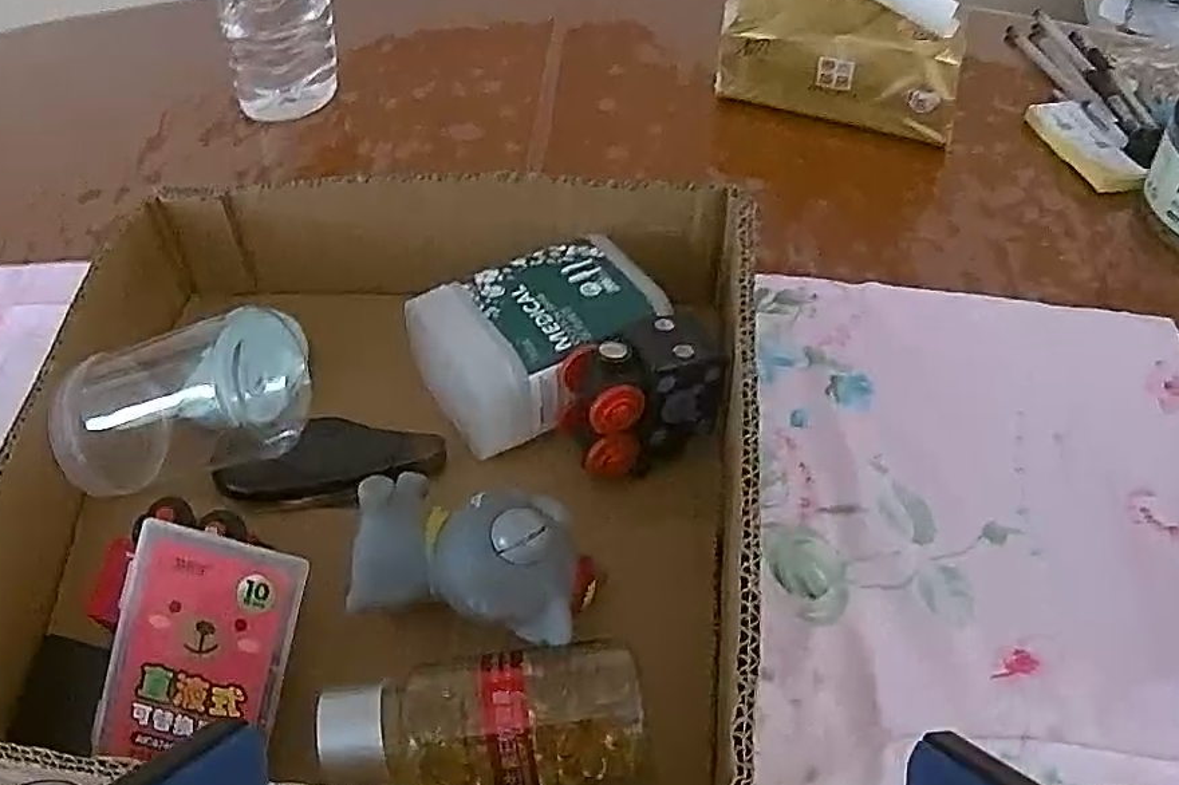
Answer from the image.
(1) Can the hand, opened 8 centimeters, get around the black toy train?
Solution: Yes
(2) Along the viewing direction, how far away is the gold bag, in centimetres? A rough figure will do.
Solution: 47
(3) Of the black toy train and the grey toy, which one is farther from the camera?
Solution: black toy train
